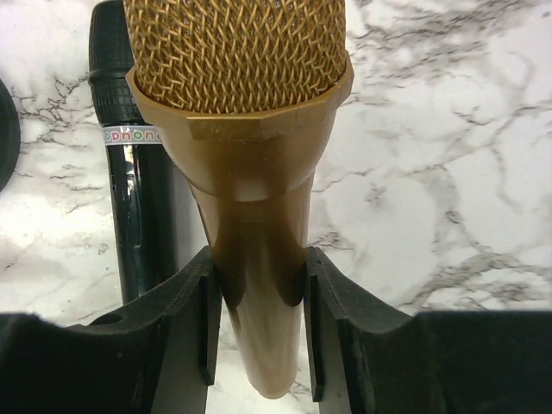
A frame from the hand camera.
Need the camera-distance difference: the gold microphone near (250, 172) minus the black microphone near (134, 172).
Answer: -9.4 cm
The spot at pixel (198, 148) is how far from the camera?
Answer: 7.8 cm
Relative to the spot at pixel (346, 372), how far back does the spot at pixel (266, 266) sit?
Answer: 5.7 cm
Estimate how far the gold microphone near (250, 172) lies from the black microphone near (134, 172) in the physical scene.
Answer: 11.7 cm
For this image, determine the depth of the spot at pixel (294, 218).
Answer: 10.3 cm
